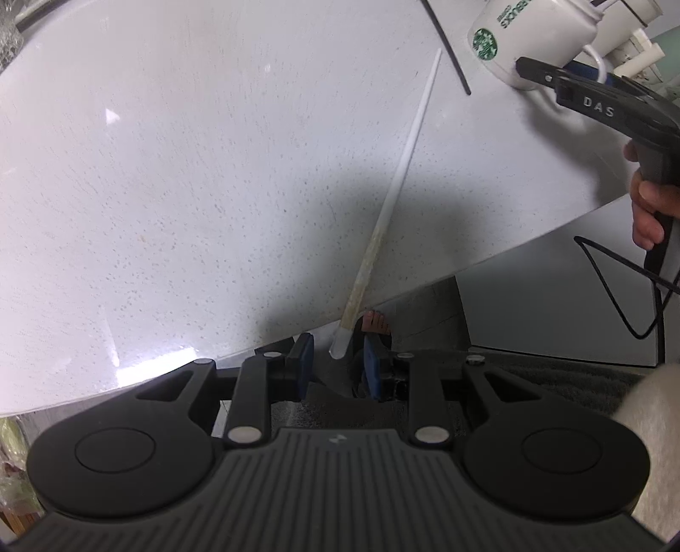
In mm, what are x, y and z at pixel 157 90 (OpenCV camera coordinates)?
(-119, -116, 159)

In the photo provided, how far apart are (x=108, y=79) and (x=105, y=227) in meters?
0.118

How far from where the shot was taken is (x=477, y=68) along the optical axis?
21.6cm

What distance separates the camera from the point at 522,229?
0.200 meters

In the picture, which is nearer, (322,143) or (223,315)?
(223,315)

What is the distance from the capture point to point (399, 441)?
58 mm

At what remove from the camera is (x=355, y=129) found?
0.182 metres

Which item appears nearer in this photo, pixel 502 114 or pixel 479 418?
pixel 479 418

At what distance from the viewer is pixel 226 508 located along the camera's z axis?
0.125 feet

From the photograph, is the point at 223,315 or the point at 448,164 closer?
the point at 223,315

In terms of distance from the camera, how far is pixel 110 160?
149mm

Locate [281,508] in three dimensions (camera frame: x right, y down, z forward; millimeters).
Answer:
(-9, 39, 40)

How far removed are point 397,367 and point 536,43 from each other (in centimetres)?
26.7

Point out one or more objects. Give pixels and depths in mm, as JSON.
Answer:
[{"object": "white chopstick", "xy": [394, 190], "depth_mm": 182}, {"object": "white counter", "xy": [170, 190], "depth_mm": 155}, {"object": "black chopstick", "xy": [446, 45], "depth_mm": 213}]

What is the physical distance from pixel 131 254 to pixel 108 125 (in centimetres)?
9.3

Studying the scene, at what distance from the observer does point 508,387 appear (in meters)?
0.077

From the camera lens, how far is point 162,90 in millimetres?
160

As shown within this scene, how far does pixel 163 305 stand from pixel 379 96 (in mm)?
183
